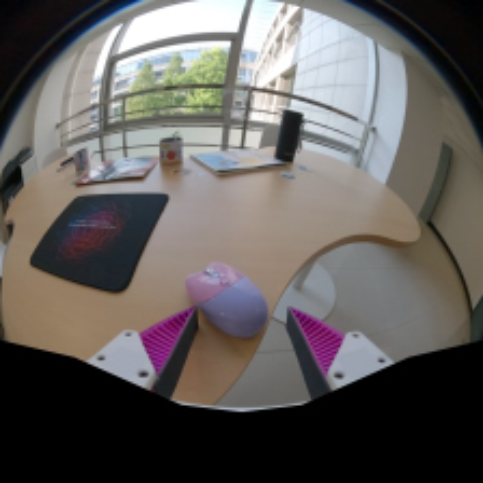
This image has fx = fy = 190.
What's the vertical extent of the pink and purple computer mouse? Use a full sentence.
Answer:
In this pose, the height of the pink and purple computer mouse is 3.5 cm.
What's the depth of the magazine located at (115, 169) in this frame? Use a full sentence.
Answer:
The magazine located at (115, 169) sits 47.7 cm from the camera.
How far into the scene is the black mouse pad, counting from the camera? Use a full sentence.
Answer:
The camera is separated from the black mouse pad by 25.2 cm.
